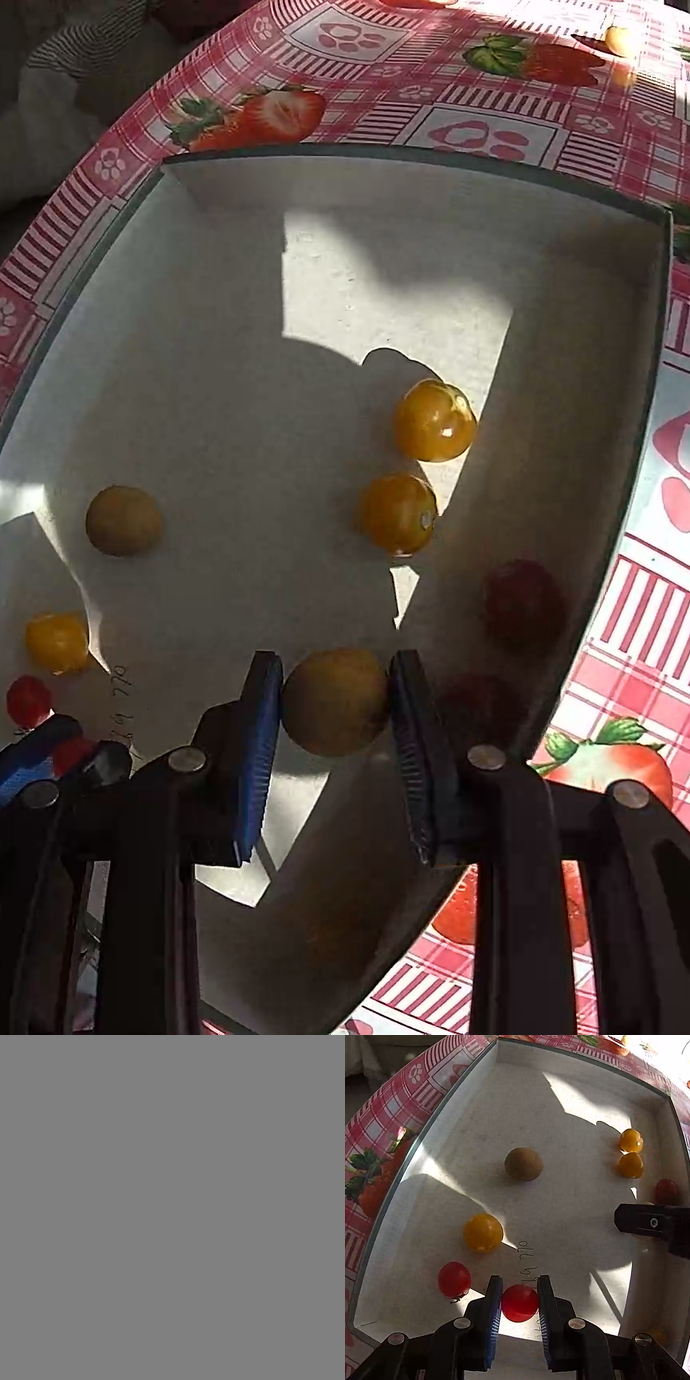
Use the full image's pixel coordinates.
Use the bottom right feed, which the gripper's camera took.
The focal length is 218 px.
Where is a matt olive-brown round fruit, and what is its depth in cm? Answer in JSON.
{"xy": [523, 1164], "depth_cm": 13.5}
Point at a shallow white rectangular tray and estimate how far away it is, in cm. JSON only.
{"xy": [588, 1090], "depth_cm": 19.9}
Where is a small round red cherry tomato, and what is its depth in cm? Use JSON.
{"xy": [519, 1303], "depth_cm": 10.9}
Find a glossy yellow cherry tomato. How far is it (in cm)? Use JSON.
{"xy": [482, 1232], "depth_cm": 12.0}
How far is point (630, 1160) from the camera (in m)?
0.152
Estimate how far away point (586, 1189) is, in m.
0.158
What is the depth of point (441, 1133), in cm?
15.1
